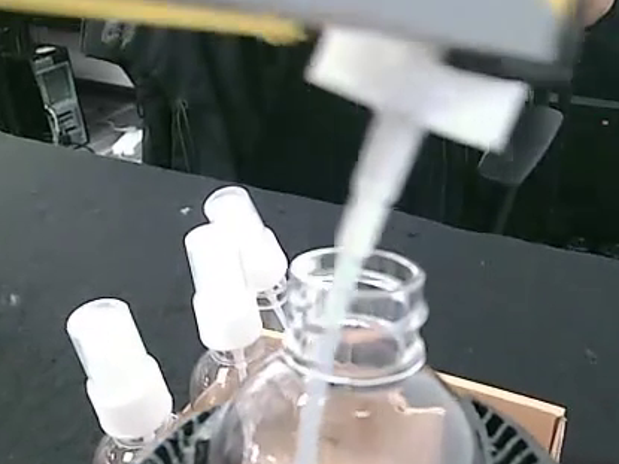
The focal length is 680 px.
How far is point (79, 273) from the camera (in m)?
0.426
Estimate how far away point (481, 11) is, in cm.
8.7
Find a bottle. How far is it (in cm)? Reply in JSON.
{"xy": [127, 387], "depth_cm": 20.0}
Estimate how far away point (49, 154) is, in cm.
55.4
